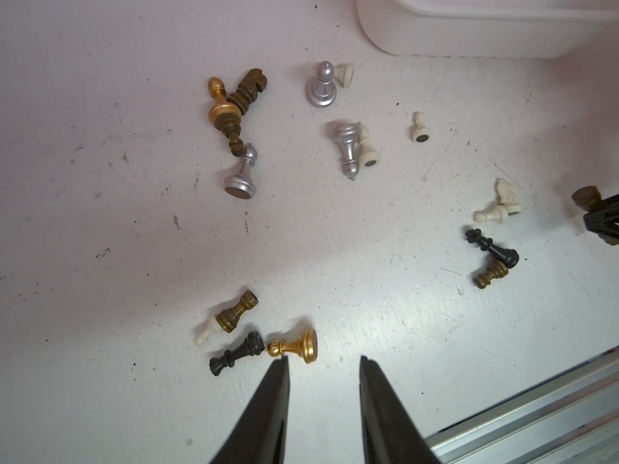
Q1. More than 20 inches between the camera and the gold pawn at pixel (298, 347)? True or false?
A1. False.

Q2. More than 20 inches between the camera and point (48, 263)? True or false?
A2. False.

Q3. More than 3.6 inches between the camera and point (134, 404)? True or false?
A3. True.

Q4. More than 20 inches between the camera and point (213, 381)? True or false?
A4. False.

Q5. More than 5 inches between the camera and point (92, 292)? True or false?
A5. True.

Q6. More than 11 inches between the camera and point (228, 385)? True or false?
A6. False.

Q7. So how far is point (213, 381) from the gold pawn at pixel (298, 347)? In inches, please. Number only.
A7. 3.0

Q8. Where along the depth axis is point (448, 27), counting from the camera? In inches, please. Number only.
A8. 7.3

